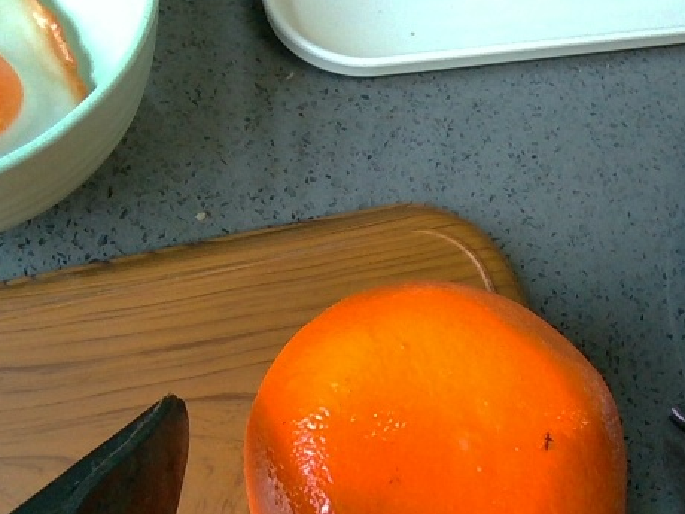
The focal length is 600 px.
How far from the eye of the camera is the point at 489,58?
224mm

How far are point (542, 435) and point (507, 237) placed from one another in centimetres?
11.4

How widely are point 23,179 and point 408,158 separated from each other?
119 millimetres

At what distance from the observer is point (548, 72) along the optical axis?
23.3 cm

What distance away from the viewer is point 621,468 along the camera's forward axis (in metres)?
0.095

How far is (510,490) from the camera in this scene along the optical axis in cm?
8.7

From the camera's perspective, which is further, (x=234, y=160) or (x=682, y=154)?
(x=682, y=154)

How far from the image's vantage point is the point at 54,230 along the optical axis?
0.176 m

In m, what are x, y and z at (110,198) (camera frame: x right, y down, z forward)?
(-0.069, -0.017, 0.182)

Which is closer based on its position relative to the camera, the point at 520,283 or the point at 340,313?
the point at 340,313

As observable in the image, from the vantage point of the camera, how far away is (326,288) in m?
0.167

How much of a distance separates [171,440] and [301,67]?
155 mm

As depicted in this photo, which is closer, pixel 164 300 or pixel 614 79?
pixel 164 300

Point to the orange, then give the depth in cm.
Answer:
[435,455], 8.9 cm

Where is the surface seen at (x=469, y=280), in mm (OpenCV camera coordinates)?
(37, 7, 173)

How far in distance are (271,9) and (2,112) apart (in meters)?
0.093

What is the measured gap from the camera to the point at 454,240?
0.179 m

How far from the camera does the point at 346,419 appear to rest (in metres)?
0.093
